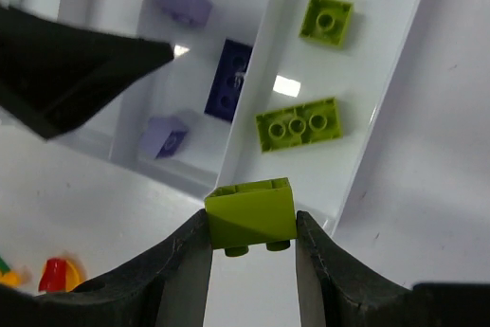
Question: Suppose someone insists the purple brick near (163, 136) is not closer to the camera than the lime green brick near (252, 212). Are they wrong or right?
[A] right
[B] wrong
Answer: A

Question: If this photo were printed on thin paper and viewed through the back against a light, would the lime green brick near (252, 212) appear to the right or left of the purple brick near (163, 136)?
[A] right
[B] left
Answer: B

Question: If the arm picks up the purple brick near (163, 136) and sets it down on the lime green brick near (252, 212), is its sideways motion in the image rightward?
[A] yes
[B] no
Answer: A

